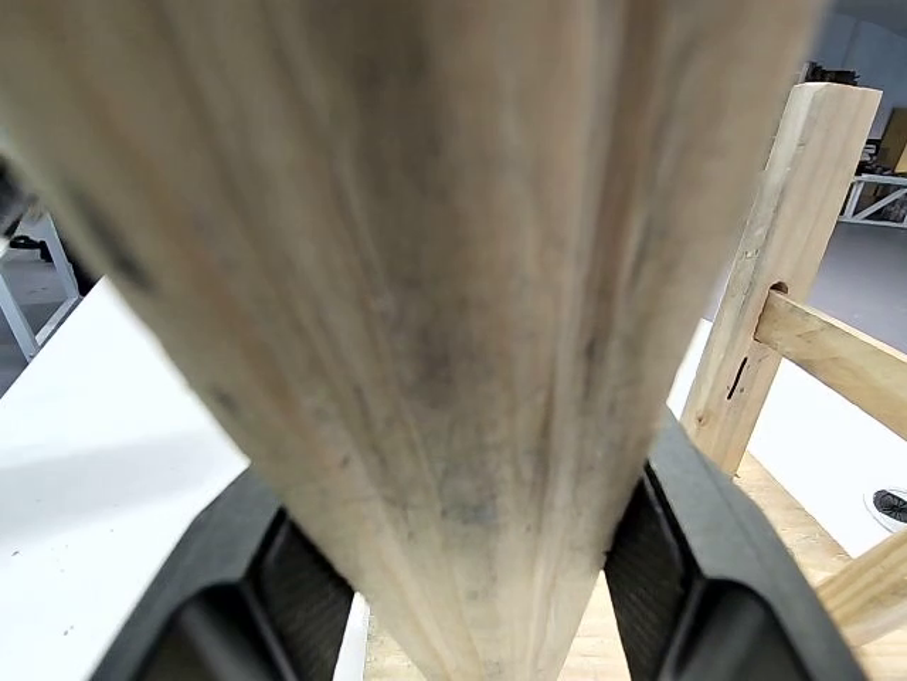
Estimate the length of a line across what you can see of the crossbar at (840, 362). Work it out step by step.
True size ≈ 2.5 cm
Edges: (826, 384), (860, 333)
Size in the image = √((860 - 826)² + (384 - 333)²) = 61 px
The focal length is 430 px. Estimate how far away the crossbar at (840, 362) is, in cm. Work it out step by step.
Depth = focal length · true size / size in the image = 430 · 2.5 / 61 = 17.6 cm
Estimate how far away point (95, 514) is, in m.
0.247
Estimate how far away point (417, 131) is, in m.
0.036
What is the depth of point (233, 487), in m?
0.068
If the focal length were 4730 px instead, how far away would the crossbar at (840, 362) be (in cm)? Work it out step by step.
Depth = focal length · true size / size in the image = 4730 · 2.5 / 61 = 193.9 cm
